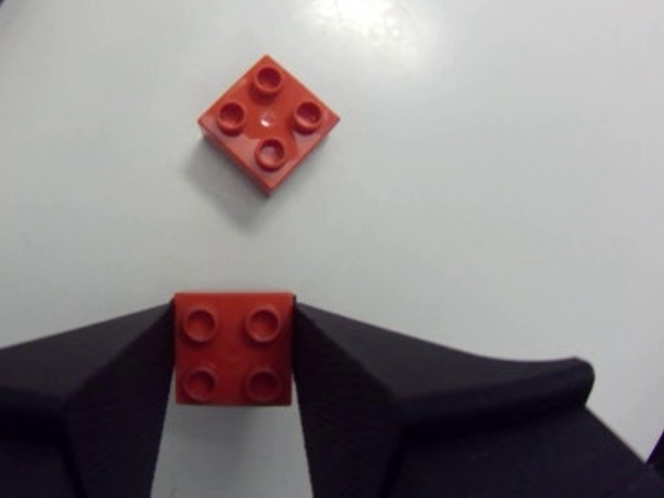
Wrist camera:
What's the depth to the red duplo brick at (233, 350) in centimetres?
=> approx. 10.3 cm
What's the depth to the spot at pixel (405, 10) in centimetres?
=> approx. 14.8 cm
What's the depth to the spot at pixel (432, 275) in centimetres?
=> approx. 15.0 cm
What's the depth to the spot at pixel (412, 39) in centimetres?
=> approx. 14.9 cm
What's the depth to the spot at pixel (505, 123) in centimetres?
=> approx. 15.7 cm
